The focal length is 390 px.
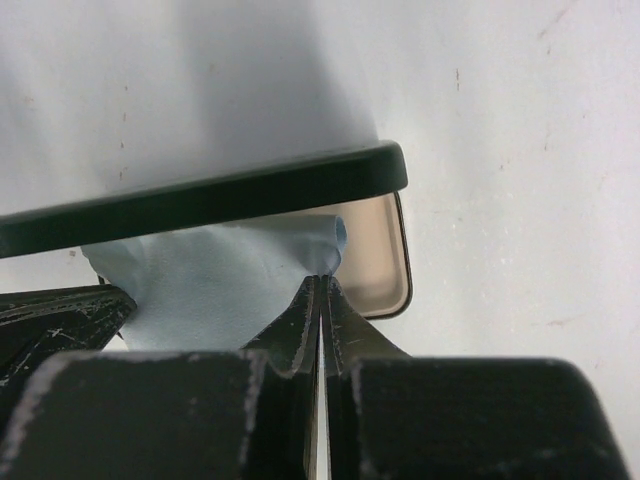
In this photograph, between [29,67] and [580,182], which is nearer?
[580,182]

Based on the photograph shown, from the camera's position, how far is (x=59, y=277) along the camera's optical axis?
23.0 centimetres

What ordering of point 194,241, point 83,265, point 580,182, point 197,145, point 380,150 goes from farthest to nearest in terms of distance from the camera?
point 83,265
point 197,145
point 580,182
point 194,241
point 380,150

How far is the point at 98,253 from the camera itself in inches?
6.44

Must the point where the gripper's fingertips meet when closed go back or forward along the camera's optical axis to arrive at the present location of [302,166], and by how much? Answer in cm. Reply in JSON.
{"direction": "back", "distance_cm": 3.3}

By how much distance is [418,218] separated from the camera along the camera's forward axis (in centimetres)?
19.3

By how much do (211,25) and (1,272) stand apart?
193mm

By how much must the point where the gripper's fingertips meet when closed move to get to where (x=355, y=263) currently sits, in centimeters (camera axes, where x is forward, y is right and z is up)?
(5.1, 1.7, 0.6)

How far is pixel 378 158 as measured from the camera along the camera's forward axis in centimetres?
11.5

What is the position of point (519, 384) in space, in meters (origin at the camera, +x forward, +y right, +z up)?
(0.032, 0.016, -0.012)

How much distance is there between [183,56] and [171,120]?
1.27 inches

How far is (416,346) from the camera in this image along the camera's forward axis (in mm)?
204

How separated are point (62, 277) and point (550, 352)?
0.896 feet

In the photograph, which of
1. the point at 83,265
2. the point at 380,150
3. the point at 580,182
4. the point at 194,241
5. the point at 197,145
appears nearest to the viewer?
the point at 380,150

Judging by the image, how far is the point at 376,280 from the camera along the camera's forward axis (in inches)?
7.89

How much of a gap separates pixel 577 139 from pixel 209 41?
0.593ft

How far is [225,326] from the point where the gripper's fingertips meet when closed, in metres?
0.052

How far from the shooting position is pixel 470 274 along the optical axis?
0.194 m

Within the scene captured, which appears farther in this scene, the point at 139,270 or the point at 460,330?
the point at 460,330

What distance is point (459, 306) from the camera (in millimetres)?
197

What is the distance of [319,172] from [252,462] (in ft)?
0.299

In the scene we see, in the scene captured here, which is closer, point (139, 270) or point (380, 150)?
point (380, 150)

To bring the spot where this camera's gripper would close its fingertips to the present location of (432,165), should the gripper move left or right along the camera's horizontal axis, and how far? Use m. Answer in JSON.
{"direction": "right", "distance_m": 0.053}

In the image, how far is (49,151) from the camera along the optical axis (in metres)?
0.216

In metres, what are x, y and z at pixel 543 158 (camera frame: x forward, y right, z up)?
(0.180, 0.101, 0.039)

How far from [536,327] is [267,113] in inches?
6.74

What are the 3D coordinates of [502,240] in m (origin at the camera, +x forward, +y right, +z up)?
(0.189, 0.086, 0.001)
